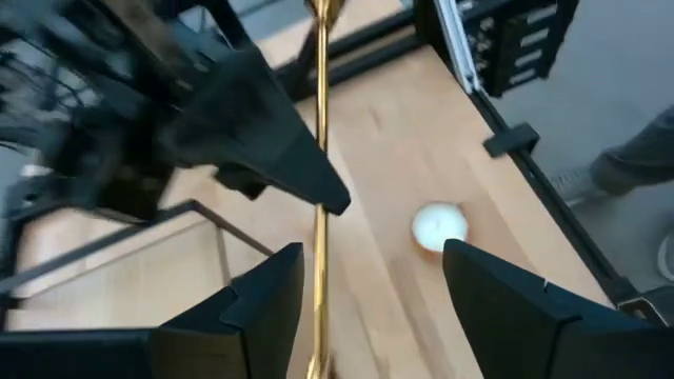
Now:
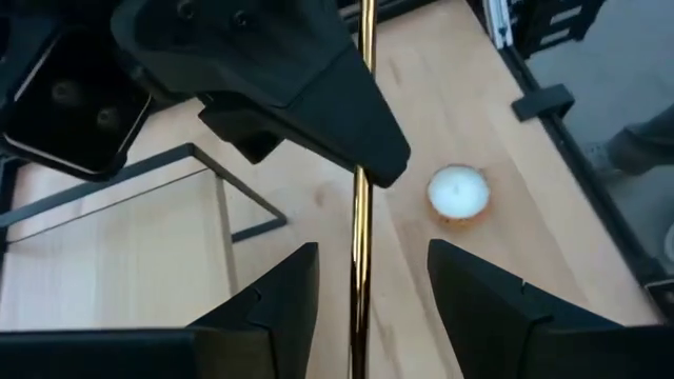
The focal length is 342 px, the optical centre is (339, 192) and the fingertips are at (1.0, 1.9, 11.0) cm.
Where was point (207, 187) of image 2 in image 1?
[208, 240]
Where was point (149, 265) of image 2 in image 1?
[154, 314]
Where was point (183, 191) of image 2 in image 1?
[186, 242]
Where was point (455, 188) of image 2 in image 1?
[436, 223]
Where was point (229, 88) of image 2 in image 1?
[229, 161]
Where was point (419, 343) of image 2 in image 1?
[413, 370]
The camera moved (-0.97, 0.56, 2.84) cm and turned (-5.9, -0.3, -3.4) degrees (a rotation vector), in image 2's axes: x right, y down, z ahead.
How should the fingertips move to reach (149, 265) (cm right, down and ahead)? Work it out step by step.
In image 1: (154, 314)
Lens distortion: small
With the camera's turn undone = (154, 314) rotated by (5.9, 0.3, 3.4) degrees = (156, 265)
Disparity in x = 156 − 149 = 7 px, too small to triangulate
Estimated depth ≈ 24.7 cm
Right of the camera ≈ -13.9 cm
Down from the camera ≈ 5.3 cm
Offset = (right, down, depth) − fingertips = (-13.9, 5.3, 24.7) − (1.0, 1.9, 11.0) = (-14.9, 3.4, 13.7) cm
Would the fingertips close on that exact spot? no
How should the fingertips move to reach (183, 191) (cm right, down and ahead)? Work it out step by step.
In image 1: (186, 242)
Lens distortion: small
With the camera's turn undone = (186, 242) rotated by (5.9, 0.3, 3.4) degrees = (188, 197)
Disparity in y = 197 − 191 = 6 px, too small to triangulate
Estimated depth ≈ 26.3 cm
Right of the camera = (x − centre x) × depth / focal length = (183 − 339) × 26.3 / 342 = -12.0 cm
Down from the camera = (y − centre y) × depth / focal length = (191 − 192) × 26.3 / 342 = -0.1 cm
Offset = (right, down, depth) − fingertips = (-12.0, -0.1, 26.3) − (1.0, 1.9, 11.0) = (-13.0, -2.0, 15.3) cm
Would the fingertips close on that exact spot? no
